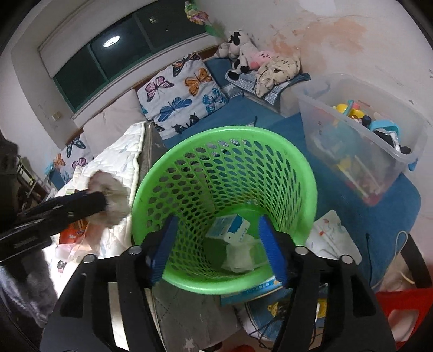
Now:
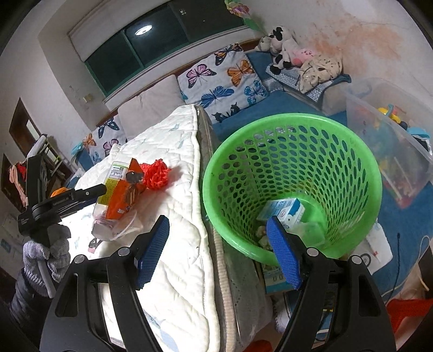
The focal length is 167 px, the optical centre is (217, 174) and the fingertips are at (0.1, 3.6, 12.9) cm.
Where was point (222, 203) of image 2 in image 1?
[153, 226]
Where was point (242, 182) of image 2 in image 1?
[180, 201]
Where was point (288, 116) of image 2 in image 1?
[217, 130]
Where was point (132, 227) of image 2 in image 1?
[80, 250]
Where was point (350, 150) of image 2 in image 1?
[285, 161]
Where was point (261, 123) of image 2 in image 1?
[191, 141]
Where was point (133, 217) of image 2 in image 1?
[81, 242]
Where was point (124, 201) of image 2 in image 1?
[73, 228]
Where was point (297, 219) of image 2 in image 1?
[240, 235]
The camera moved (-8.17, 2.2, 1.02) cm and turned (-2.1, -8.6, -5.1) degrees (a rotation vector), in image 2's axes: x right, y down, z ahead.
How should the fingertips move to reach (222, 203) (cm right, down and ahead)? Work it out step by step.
Same point in image 1: (153, 226)
Lens distortion: too large to triangulate
Estimated depth: about 26.0 cm
Right of the camera = (x - centre x) * depth / focal length = (222 - 217) * 26.0 / 167 = 0.8 cm
Down from the camera = (y - centre y) * depth / focal length = (203 - 174) * 26.0 / 167 = 4.5 cm
Offset = (right, down, depth) - fingertips = (0.8, 4.5, 26.0) - (0.1, 3.6, 12.9) = (0.7, 0.9, 13.1) cm
Between the fingers? no
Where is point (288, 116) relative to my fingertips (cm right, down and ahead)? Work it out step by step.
Same point in image 1: (217, 130)
Lens distortion: too large to triangulate
Estimated depth: about 28.6 cm
Right of the camera: about 13.4 cm
Down from the camera: about -11.2 cm
Offset = (right, down, depth) - fingertips = (13.4, -11.2, 28.6) - (0.1, 3.6, 12.9) = (13.3, -14.8, 15.7) cm
Between the fingers? no
